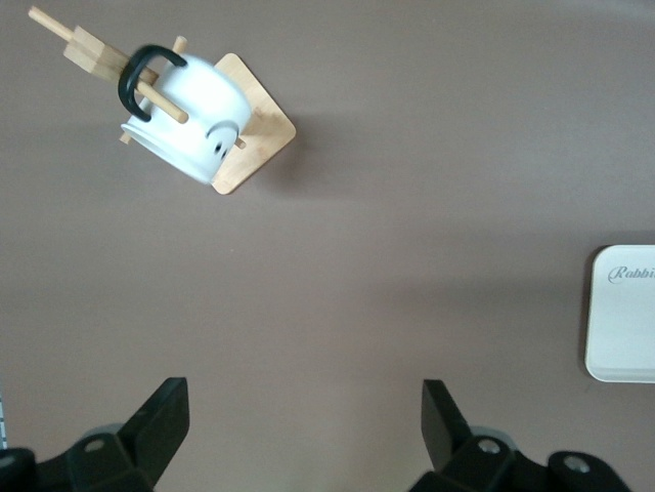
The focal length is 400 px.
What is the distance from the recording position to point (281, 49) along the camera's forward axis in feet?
1.992

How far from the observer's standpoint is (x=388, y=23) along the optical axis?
1.940 ft

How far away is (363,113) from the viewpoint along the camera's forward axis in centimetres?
61.1

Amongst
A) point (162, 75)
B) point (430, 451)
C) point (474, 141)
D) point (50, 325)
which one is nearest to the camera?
point (430, 451)

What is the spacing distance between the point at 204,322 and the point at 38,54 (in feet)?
1.672

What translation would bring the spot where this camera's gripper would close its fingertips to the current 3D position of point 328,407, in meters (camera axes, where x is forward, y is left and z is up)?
(0.514, -0.005, -0.207)

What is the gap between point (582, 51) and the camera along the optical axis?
57.7cm

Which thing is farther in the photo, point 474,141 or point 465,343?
point 465,343

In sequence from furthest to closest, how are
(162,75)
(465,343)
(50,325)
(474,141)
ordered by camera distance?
(50,325)
(465,343)
(474,141)
(162,75)

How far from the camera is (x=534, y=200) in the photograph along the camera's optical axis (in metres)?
0.609

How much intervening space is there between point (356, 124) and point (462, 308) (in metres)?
0.336

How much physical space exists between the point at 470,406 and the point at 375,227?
1.117ft

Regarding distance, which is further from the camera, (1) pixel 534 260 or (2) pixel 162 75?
(1) pixel 534 260

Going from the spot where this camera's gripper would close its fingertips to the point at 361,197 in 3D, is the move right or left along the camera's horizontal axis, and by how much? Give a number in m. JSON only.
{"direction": "right", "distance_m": 0.059}

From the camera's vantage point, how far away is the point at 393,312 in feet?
2.128

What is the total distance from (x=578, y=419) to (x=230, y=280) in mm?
621

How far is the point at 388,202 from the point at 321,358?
0.281 metres

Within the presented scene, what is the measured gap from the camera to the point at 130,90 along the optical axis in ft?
1.040

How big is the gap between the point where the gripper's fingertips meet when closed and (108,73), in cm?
30.2

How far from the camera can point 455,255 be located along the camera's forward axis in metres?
0.629

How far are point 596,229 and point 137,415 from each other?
2.238ft

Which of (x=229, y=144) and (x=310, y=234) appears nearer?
(x=229, y=144)

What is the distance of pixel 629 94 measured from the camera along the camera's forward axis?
580 millimetres

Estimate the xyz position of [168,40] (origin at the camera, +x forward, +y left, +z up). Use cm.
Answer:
(61.8, 25.5, 32.9)

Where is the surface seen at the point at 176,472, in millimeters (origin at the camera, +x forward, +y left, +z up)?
(717, 281, -404)

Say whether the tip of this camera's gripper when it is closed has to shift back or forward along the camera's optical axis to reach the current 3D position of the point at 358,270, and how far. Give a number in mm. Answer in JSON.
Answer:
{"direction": "forward", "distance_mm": 480}

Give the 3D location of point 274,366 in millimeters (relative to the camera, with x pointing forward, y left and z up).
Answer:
(676, 96, -198)
